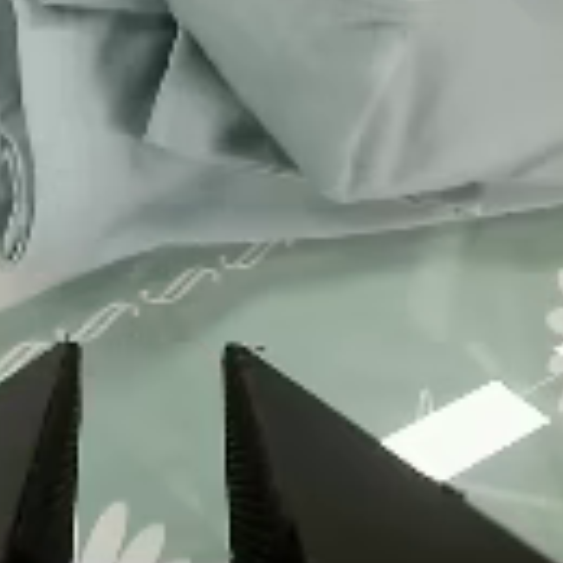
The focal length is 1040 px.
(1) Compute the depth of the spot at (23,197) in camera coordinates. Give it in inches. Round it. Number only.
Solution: 13
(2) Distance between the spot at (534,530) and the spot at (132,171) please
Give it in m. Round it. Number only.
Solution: 0.27
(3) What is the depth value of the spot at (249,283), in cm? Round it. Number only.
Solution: 39
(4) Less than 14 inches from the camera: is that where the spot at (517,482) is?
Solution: No
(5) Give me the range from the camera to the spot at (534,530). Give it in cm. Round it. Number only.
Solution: 49
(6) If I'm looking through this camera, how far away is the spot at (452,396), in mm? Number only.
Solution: 455
